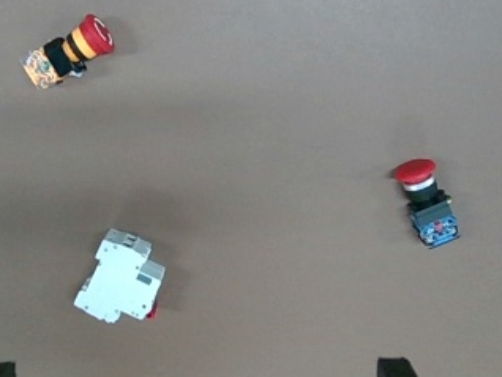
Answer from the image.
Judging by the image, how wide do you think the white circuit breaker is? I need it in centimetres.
About 6.0 centimetres
